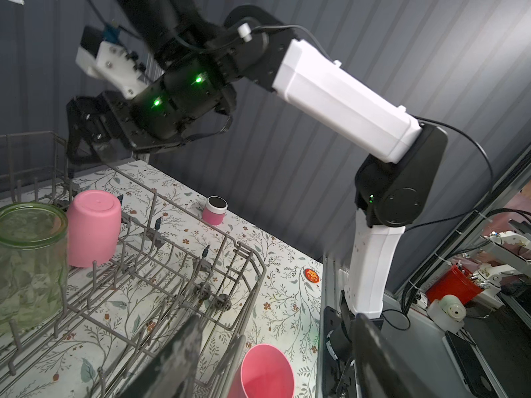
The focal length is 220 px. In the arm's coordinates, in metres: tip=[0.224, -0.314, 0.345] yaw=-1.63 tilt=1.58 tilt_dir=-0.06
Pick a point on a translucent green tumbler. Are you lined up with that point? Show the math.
Translucent green tumbler: pixel (23, 264)
Going straight down, the gripper lands: below the picture
Gap right in the picture ≈ -0.218 m
Gap up in the picture ≈ 0.123 m
Picture right, in the arm's axes = (cos(yaw), sin(yaw)) = (cos(-1.63), sin(-1.63)) = (-0.059, -0.998)
Picture up, in the arm's axes = (-sin(yaw), cos(yaw)) = (0.998, -0.059)
Move = gap right × picture right + gap up × picture up = -0.218 × (-0.059, -0.998) + 0.123 × (0.998, -0.059) = (0.136, 0.210) m
Target = tip + move = (0.224, -0.314) + (0.136, 0.210) = (0.360, -0.104) m
Distance to move = √(0.136² + 0.210²) = 0.250 m
Lined up (within 0.02 m)? 0.250 ≥ 0.02, so no
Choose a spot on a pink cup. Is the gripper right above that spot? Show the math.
Pink cup: pixel (94, 213)
Going straight down, the gripper lands: below the picture
Gap right in the picture ≈ -0.220 m
Gap up in the picture ≈ 0.231 m
Picture right, in the arm's axes = (cos(yaw), sin(yaw)) = (cos(-1.63), sin(-1.63)) = (-0.059, -0.998)
Picture up, in the arm's axes = (-sin(yaw), cos(yaw)) = (0.998, -0.059)
Move = gap right × picture right + gap up × picture up = -0.220 × (-0.059, -0.998) + 0.231 × (0.998, -0.059) = (0.244, 0.206) m
Target = tip + move = (0.224, -0.314) + (0.244, 0.206) = (0.468, -0.108) m
Distance to move = √(0.244² + 0.206²) = 0.319 m
Lined up (within 0.02 m)? 0.319 ≥ 0.02, so no
